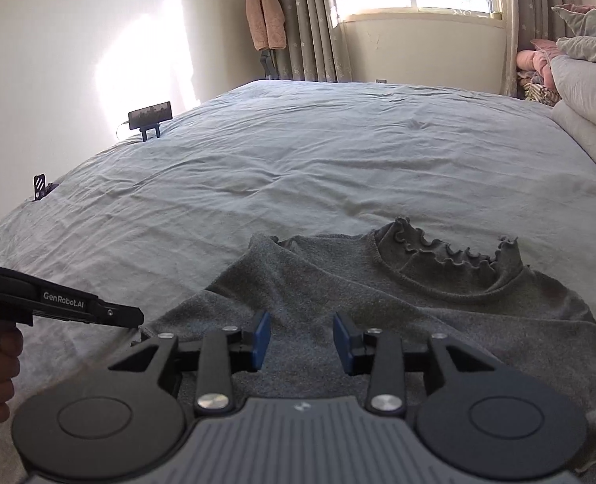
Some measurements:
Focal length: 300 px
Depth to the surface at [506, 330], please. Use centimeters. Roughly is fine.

I'd estimate 16 cm.

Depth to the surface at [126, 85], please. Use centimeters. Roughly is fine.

I'd estimate 146 cm.

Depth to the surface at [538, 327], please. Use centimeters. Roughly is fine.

I'd estimate 16 cm.

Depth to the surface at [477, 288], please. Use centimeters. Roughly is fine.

I'd estimate 20 cm.

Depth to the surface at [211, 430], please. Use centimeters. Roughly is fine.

I'd estimate 5 cm.

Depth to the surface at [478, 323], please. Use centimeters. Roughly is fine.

I'd estimate 17 cm.

